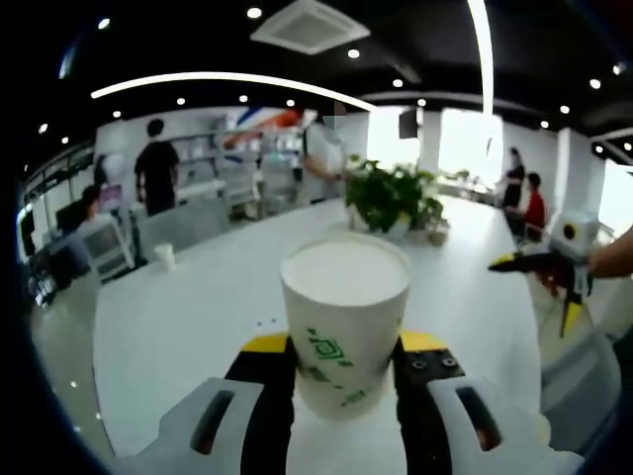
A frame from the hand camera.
Give the depth of the plant seen at [391, 195] relative to the camera.
A) 30cm
B) 66cm
C) 14cm
D) 145cm
Answer: B)
Find out if the paper cup seen at [345, 317] is farther than 3.4cm from the camera
A) Yes
B) No
Answer: A)
Less than 200cm from the camera: is that where point [243, 91] is?
A) Yes
B) No
Answer: B)
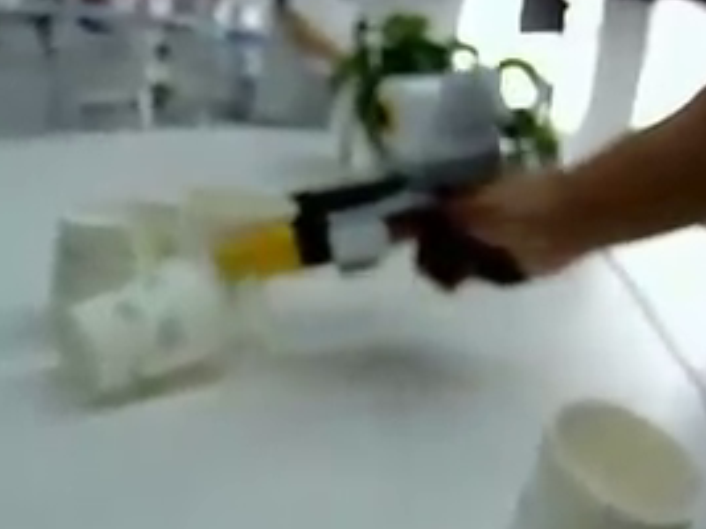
Give the depth of point [326, 38] relative to the camera.
A) 72cm
B) 156cm
Answer: B)
Find out if point [601, 48] is farther than 1200cm from the camera
A) No
B) Yes
Answer: A)
Less than 29cm from the camera: is that where point [654, 321] is?
A) No
B) Yes
Answer: A)
